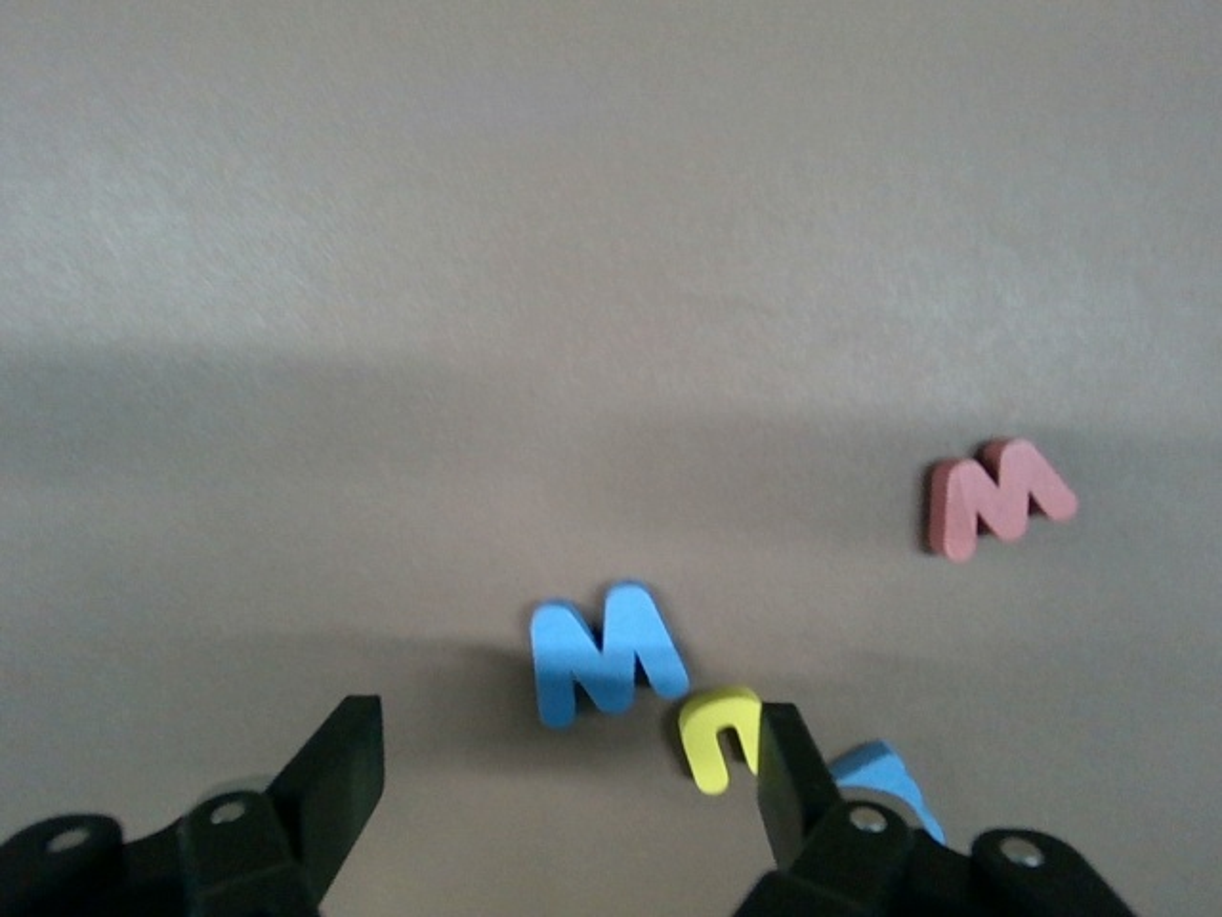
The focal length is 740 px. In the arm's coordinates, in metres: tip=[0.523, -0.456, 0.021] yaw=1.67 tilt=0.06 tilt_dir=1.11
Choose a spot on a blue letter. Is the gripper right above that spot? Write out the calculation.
Blue letter: at (608, 656)
Spot straight below the gripper: (571, 703)
Offset right in the picture: about 0.009 m
Offset up in the picture: about 0.013 m
Picture right, in the arm's axes = (cos(yaw), sin(yaw)) = (cos(1.67), sin(1.67)) = (-0.099, 0.995)
Picture up, in the arm's axes = (-sin(yaw), cos(yaw)) = (-0.995, -0.099)
Move = offset right * picture right + offset up * picture up = 0.009 * (-0.099, 0.995) + 0.013 * (-0.995, -0.099) = (-0.014, 0.008) m
New position = tip + move = (0.523, -0.456) + (-0.014, 0.008) = (0.509, -0.448) m
Length of the move = sqrt((-0.014)^2 + 0.008^2) = 0.016 m
Lined up (within 0.02 m)? 0.016 < 0.02, so yes
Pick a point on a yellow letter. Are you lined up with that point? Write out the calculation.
Yellow letter: at (703, 738)
Spot straight below the gripper: (571, 703)
Offset right in the picture: about 0.033 m
Offset up in the picture: about -0.010 m
Picture right, in the arm's axes = (cos(yaw), sin(yaw)) = (cos(1.67), sin(1.67)) = (-0.099, 0.995)
Picture up, in the arm's axes = (-sin(yaw), cos(yaw)) = (-0.995, -0.099)
Move = offset right * picture right + offset up * picture up = 0.033 * (-0.099, 0.995) + (-0.010) * (-0.995, -0.099) = (0.007, 0.034) m
New position = tip + move = (0.523, -0.456) + (0.007, 0.034) = (0.530, -0.422) m
Length of the move = sqrt(0.007^2 + 0.034^2) = 0.035 m
Lined up (within 0.02 m)? 0.035 >= 0.02, so no
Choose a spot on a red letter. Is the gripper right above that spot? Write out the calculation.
Red letter: at (997, 499)
Spot straight below the gripper: (571, 703)
Offset right in the picture: about 0.107 m
Offset up in the picture: about 0.050 m
Picture right, in the arm's axes = (cos(yaw), sin(yaw)) = (cos(1.67), sin(1.67)) = (-0.099, 0.995)
Picture up, in the arm's axes = (-sin(yaw), cos(yaw)) = (-0.995, -0.099)
Move = offset right * picture right + offset up * picture up = 0.107 * (-0.099, 0.995) + 0.050 * (-0.995, -0.099) = (-0.060, 0.102) m
New position = tip + move = (0.523, -0.456) + (-0.060, 0.102) = (0.463, -0.354) m
Length of the move = sqrt((-0.060)^2 + 0.102^2) = 0.118 m
Lined up (within 0.02 m)? 0.118 >= 0.02, so no
